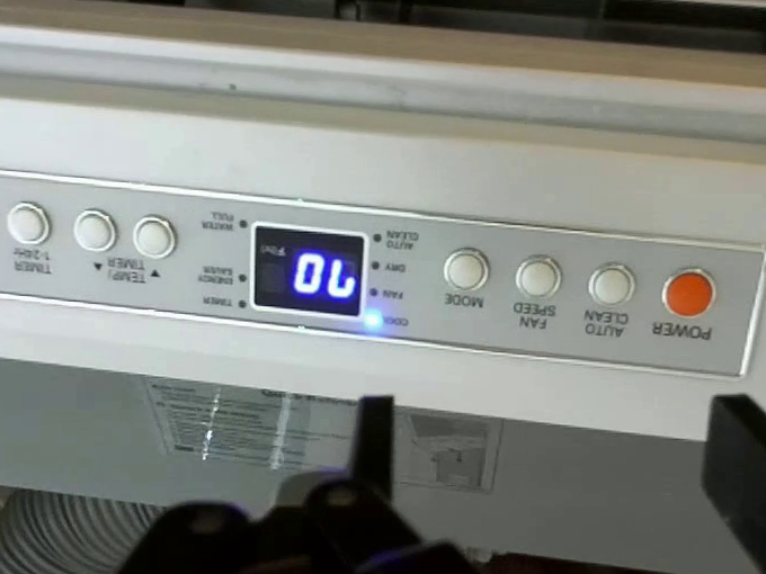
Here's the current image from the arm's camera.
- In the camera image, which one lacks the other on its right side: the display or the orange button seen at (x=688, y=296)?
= the orange button
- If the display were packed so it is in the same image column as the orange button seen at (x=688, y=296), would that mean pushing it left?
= no
